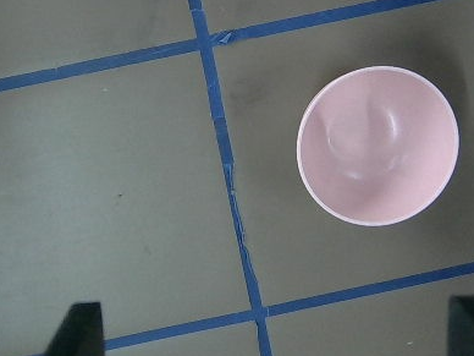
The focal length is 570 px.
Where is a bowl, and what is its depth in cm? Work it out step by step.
Location: (379, 144)
Edges: (297, 146), (458, 146)
Span in pixels = 458 - 297 = 161 px
Actual span: about 11.8 cm
Depth = focal length * actual span / span in pixels = 570 * 11.8 / 161 = 41.8 cm
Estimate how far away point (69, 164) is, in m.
0.46
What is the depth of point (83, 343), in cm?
12.7
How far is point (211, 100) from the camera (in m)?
0.46
